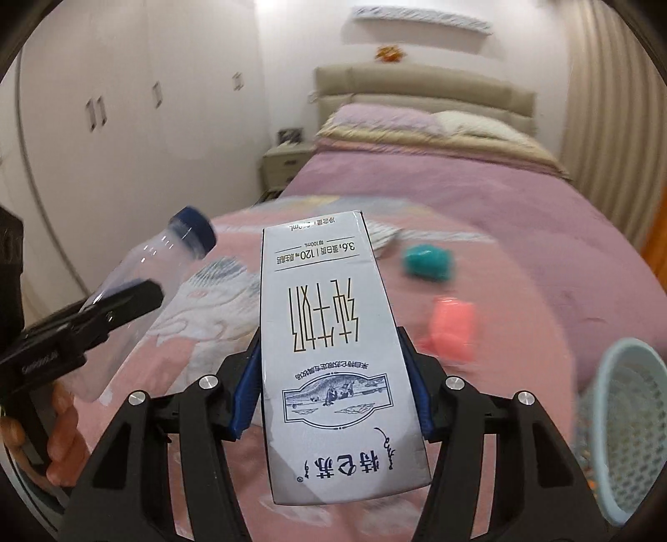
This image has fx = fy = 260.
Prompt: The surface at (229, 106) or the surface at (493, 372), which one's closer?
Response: The surface at (493, 372), by the look of it.

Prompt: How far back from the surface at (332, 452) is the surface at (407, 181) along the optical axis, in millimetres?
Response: Something like 887 millimetres.

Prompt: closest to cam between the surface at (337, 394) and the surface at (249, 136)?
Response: Should be the surface at (337, 394).

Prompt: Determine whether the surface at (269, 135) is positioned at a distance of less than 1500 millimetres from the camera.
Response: no

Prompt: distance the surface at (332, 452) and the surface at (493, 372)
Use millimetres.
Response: Somewhere around 168 millimetres.

